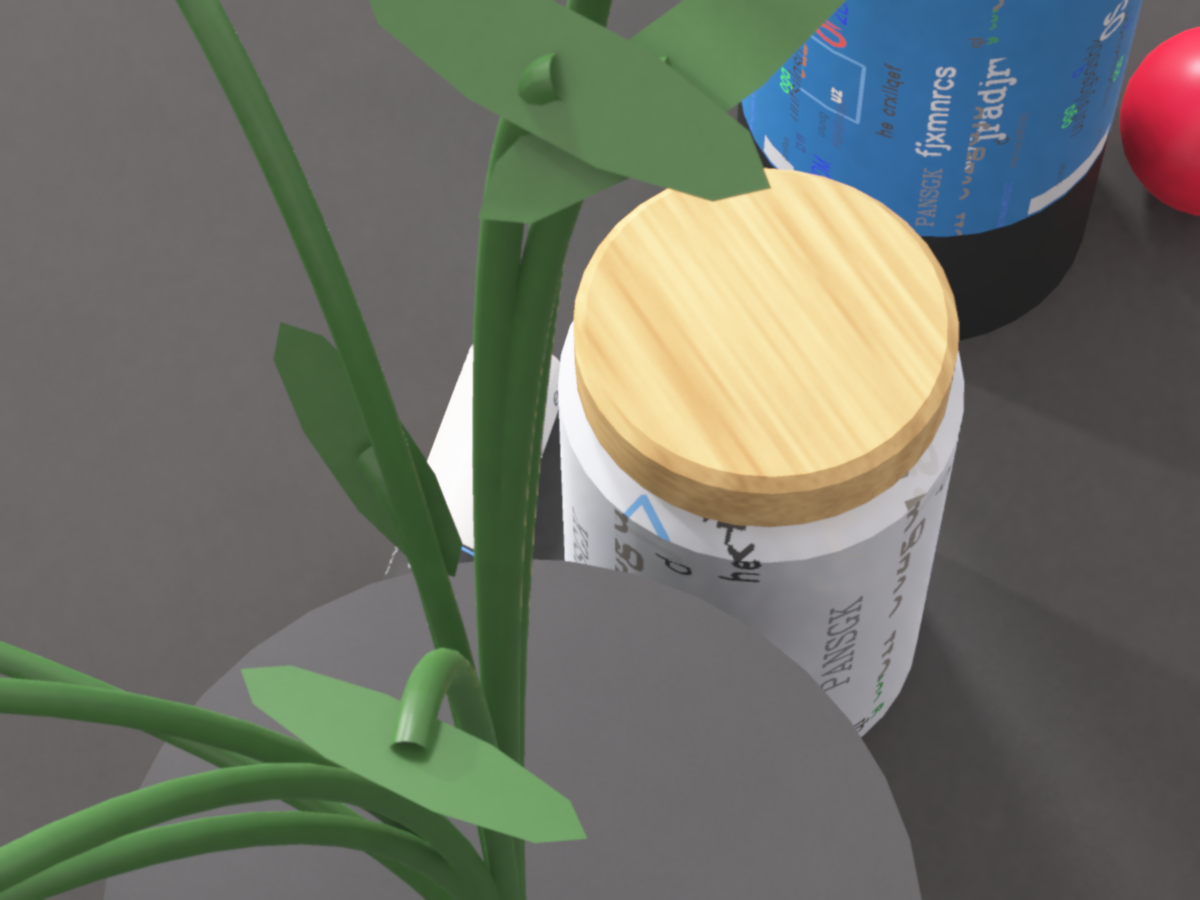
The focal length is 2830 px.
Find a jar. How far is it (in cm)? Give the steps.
Pixel: (769, 420)
Endpoints: (559, 399), (949, 478)
Span in the image = sqrt((949 - 559)^2 + (478 - 399)^2) = 398 px
Real span ≈ 6.6 cm
Distance = focal length * real span / span in the image = 2830 * 6.6 / 398 = 46.9 cm
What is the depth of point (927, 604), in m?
0.559
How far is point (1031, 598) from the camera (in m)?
0.559
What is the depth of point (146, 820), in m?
0.284
